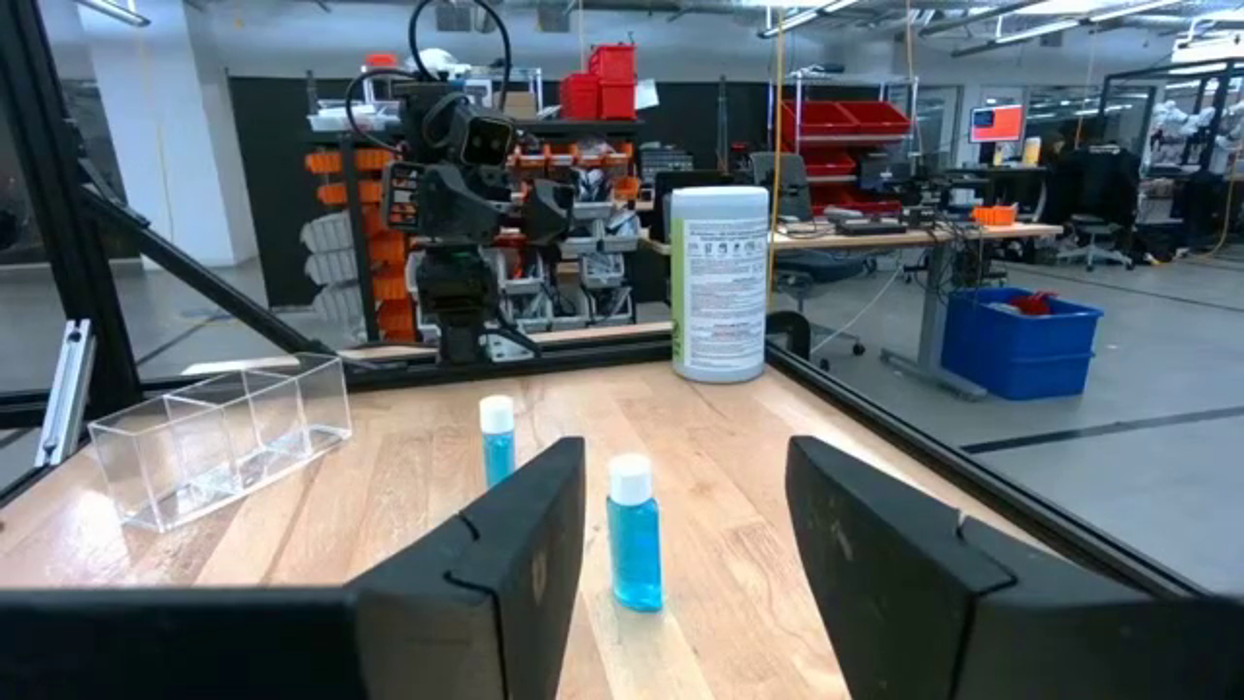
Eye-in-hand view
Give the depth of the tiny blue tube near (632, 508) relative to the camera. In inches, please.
13.2
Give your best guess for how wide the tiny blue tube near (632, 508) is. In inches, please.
1.1
